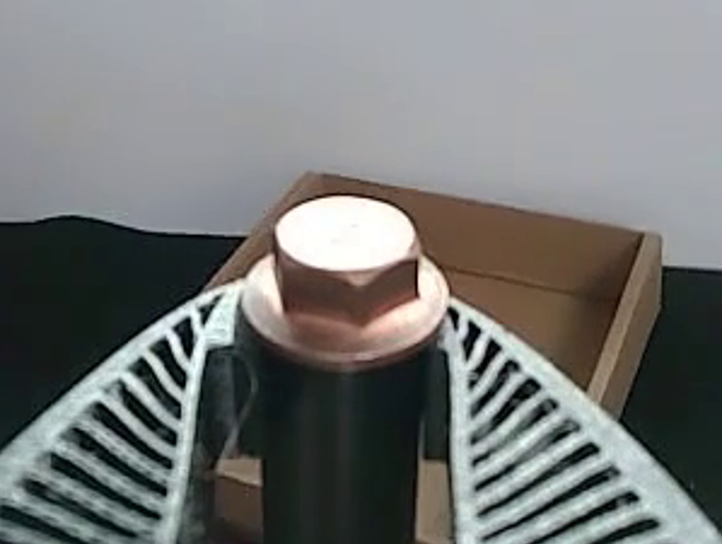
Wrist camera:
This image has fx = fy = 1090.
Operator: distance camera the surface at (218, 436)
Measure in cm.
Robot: 11.8 centimeters
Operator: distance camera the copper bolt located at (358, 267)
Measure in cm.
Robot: 12.0 centimeters
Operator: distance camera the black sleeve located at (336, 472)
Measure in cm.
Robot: 13.0 centimeters
